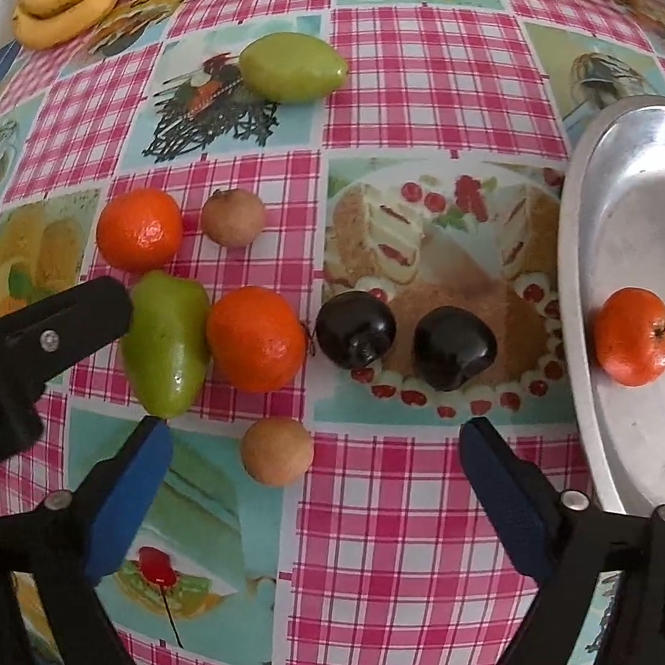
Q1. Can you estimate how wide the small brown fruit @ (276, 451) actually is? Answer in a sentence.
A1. I'd estimate 1.0 in.

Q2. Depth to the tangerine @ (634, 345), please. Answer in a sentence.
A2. The camera is 4.0 in from the tangerine @ (634, 345).

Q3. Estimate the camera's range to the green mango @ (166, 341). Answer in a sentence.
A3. It's 5.0 in away.

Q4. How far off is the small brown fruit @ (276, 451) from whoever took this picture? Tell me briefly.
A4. 4.9 in.

